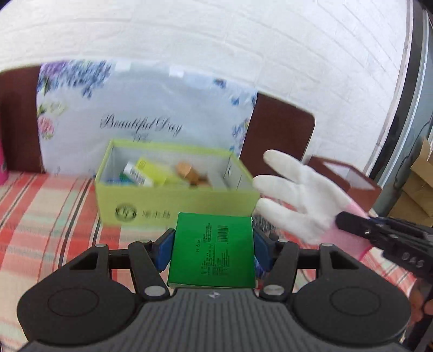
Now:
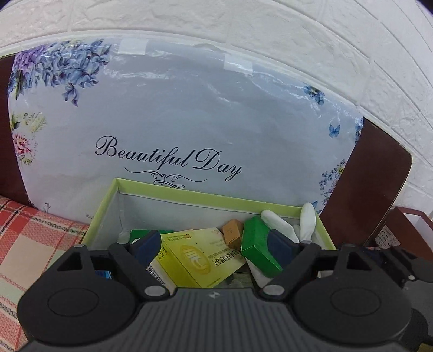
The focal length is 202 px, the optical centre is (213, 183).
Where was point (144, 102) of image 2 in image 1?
[129, 95]
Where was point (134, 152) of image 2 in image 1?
[123, 122]
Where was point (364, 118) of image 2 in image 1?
[258, 92]
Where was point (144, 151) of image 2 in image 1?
[129, 121]
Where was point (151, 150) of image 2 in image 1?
[133, 120]
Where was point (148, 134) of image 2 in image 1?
[132, 112]
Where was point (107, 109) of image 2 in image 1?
[109, 99]
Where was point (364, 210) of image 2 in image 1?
hidden
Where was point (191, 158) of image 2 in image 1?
[154, 123]
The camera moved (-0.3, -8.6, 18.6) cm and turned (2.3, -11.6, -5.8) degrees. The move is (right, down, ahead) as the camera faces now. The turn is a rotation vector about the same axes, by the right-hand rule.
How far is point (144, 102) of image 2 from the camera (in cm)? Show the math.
Same point in image 1: (129, 95)
Lens distortion: too large to triangulate
Depth by eye ≈ 18.3 cm
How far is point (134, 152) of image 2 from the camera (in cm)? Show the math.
Same point in image 1: (123, 122)
Lens distortion: too large to triangulate
Depth by eye ≈ 21.1 cm
